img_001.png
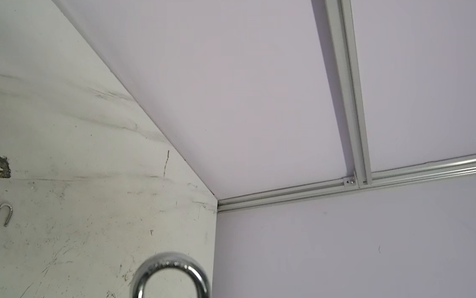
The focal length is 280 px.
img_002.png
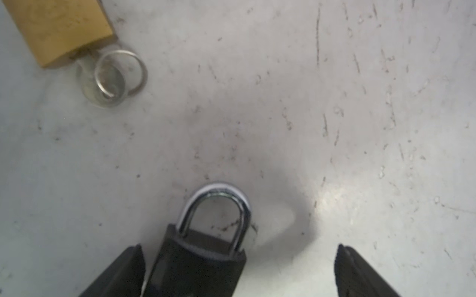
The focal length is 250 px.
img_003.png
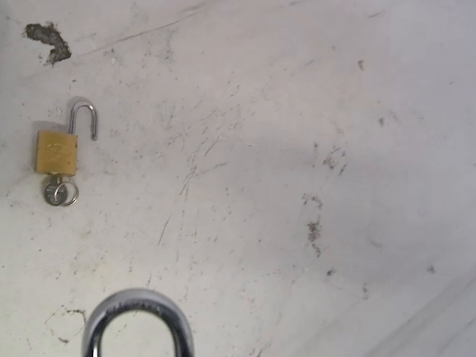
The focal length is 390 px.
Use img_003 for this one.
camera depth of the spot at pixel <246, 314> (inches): 11.9
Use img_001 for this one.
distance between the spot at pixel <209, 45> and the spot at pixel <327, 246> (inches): 21.2
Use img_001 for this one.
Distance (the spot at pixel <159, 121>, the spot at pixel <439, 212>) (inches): 25.4
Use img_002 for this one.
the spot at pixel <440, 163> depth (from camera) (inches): 4.5
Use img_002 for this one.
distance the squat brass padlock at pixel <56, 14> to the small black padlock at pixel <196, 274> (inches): 3.6
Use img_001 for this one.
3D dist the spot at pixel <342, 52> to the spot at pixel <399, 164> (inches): 14.6
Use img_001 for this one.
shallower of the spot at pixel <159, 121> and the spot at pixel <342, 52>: spot at pixel <342, 52>
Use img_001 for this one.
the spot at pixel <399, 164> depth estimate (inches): 30.4
